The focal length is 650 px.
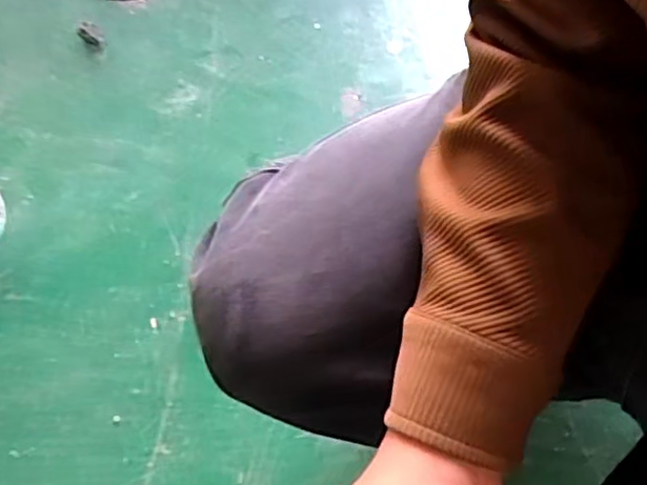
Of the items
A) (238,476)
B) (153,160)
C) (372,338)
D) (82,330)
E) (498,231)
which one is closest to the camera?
(498,231)

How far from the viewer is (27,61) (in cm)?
98.2

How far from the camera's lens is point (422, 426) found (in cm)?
28.7

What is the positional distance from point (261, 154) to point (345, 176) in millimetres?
468

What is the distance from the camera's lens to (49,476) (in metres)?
0.74

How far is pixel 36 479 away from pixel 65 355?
131mm

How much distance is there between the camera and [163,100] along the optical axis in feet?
3.02

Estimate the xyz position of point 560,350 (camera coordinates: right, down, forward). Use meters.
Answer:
(0.119, 0.054, 0.315)

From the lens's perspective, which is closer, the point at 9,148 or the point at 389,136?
the point at 389,136

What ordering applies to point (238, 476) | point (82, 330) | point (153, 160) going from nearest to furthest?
1. point (238, 476)
2. point (82, 330)
3. point (153, 160)

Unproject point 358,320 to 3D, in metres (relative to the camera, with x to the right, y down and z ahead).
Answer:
(0.023, 0.045, 0.391)

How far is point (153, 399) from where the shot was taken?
0.76m

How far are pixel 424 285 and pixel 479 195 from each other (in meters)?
0.05

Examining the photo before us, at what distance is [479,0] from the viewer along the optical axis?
32.6 cm

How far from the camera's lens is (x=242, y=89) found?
0.91 meters

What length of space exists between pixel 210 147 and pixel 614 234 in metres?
0.64

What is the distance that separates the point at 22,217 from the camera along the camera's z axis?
0.88 m

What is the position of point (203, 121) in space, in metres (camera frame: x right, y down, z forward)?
(-0.153, -0.163, 0.897)

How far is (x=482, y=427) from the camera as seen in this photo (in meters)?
0.29

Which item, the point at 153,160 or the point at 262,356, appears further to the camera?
the point at 153,160

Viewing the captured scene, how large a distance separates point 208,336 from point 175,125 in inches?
21.21

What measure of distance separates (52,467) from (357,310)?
0.50 m

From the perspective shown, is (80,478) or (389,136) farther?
(80,478)
